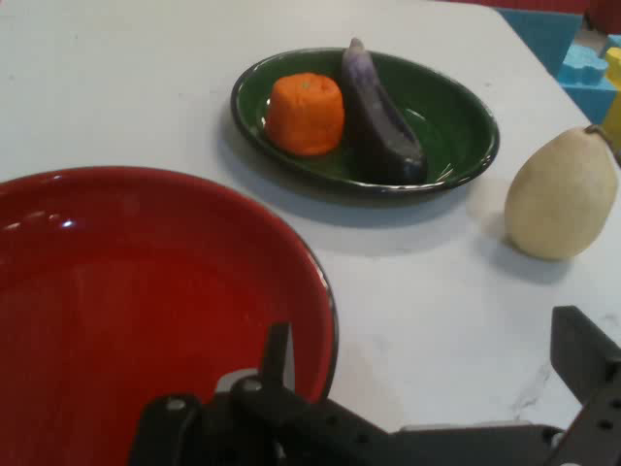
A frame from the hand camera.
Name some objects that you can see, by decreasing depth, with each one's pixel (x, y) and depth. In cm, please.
1. blue plastic block: [581, 75]; 121.6 cm
2. blue plastic block: [549, 36]; 112.5 cm
3. green oval bowl: [458, 135]; 51.9 cm
4. orange pumpkin: [305, 117]; 45.8 cm
5. purple eggplant: [388, 151]; 43.8 cm
6. pale yellow pear: [562, 198]; 38.3 cm
7. red bowl: [121, 289]; 35.2 cm

